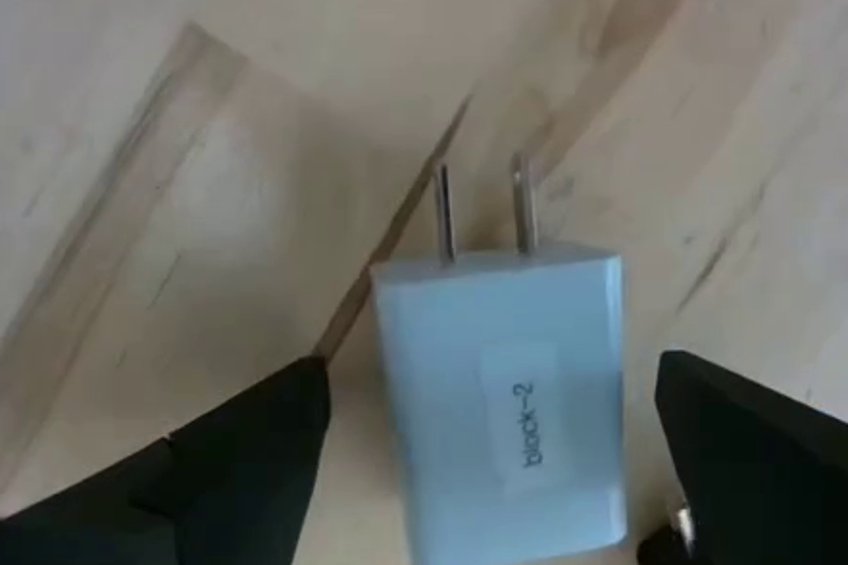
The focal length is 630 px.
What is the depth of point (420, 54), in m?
0.091
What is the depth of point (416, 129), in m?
0.092
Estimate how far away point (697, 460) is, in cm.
9.1
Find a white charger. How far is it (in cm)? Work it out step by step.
Position in the image: (500, 321)
Endpoints: (387, 378), (620, 346)
Apparent span = √((620 − 387)² + (378 − 346)²) = 235 px
Physical span ≈ 2.9 cm
Distance = focal length × physical span ÷ apparent span = 630 × 2.9 ÷ 235 = 7.8 cm
